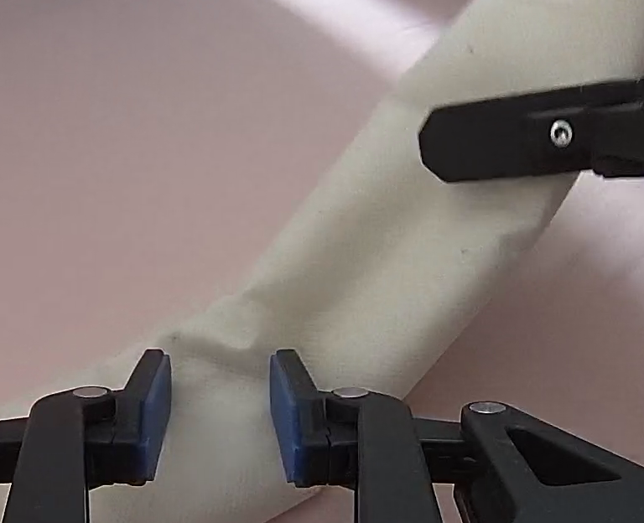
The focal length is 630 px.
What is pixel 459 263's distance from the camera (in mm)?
142

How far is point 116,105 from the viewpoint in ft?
0.807

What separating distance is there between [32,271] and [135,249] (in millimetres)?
35

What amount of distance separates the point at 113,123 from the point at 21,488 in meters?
0.195

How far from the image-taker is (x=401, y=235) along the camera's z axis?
144 millimetres

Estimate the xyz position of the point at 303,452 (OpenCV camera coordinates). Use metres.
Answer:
(-0.002, 0.031, 0.099)

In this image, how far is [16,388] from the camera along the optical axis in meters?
0.162

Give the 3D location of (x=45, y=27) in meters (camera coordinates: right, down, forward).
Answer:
(-0.140, -0.121, 0.284)

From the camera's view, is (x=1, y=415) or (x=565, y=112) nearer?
(x=565, y=112)

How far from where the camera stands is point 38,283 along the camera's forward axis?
186 mm

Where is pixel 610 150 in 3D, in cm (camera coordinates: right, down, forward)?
(5.5, -2.0, 10.8)

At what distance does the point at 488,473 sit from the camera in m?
0.084

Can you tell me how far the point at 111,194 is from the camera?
0.701 ft

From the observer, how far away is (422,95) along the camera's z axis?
0.475 feet

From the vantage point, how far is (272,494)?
13.4cm

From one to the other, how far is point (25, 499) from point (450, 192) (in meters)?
0.108

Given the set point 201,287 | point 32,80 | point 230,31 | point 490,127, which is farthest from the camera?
point 230,31

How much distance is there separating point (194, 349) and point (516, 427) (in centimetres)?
8.0

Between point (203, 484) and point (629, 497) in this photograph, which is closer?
point (629, 497)

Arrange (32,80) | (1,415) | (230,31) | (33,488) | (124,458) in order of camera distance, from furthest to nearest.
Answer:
(230,31) → (32,80) → (1,415) → (124,458) → (33,488)

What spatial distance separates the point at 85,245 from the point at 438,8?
233mm

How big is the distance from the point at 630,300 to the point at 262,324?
5.36 inches

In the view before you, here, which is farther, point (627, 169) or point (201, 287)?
point (201, 287)
